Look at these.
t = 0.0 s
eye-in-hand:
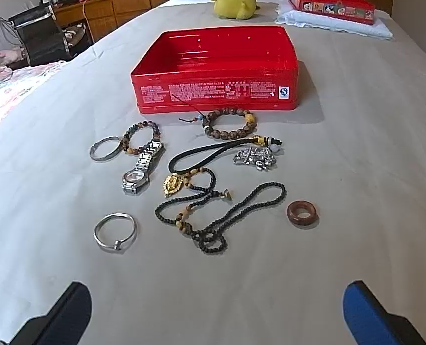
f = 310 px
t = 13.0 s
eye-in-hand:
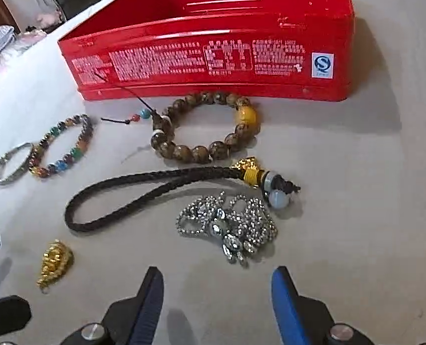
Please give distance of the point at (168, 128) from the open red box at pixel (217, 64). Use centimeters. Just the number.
6
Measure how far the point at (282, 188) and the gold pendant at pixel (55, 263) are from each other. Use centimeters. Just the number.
13
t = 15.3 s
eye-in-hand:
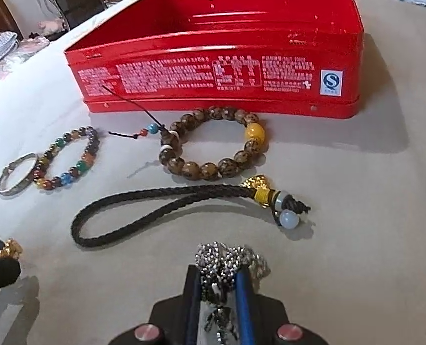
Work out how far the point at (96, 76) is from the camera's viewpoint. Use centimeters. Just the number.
24
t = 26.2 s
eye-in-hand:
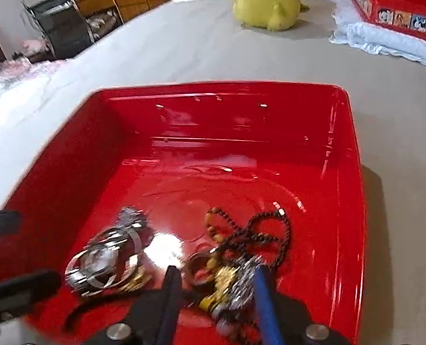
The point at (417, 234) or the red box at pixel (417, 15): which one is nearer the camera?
point at (417, 234)
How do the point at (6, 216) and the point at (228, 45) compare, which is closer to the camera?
point at (6, 216)
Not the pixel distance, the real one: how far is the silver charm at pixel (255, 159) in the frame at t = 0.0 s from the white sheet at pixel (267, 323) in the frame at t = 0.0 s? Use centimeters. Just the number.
19
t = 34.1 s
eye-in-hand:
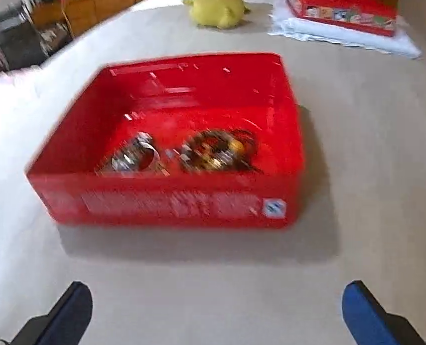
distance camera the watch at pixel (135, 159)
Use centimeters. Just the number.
32
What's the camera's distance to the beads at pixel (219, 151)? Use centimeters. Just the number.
33
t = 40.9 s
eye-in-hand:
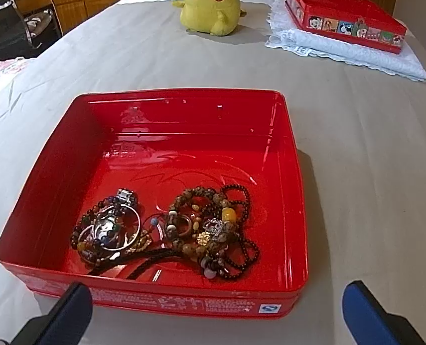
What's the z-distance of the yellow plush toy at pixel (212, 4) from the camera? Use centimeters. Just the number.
54
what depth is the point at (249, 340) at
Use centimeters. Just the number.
21
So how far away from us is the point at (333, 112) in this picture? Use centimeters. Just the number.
41
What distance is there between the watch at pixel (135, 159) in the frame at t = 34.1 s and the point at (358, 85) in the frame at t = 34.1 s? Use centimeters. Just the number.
36
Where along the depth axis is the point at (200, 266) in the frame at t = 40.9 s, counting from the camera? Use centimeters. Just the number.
26
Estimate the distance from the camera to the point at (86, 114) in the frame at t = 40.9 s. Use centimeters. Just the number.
35
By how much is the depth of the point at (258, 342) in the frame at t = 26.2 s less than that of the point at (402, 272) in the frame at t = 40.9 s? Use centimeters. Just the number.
8
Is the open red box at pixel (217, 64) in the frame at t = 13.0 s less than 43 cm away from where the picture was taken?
yes
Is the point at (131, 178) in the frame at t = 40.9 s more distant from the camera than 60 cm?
no
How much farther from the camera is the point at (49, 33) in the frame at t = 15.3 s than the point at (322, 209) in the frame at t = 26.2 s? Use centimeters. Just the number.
203
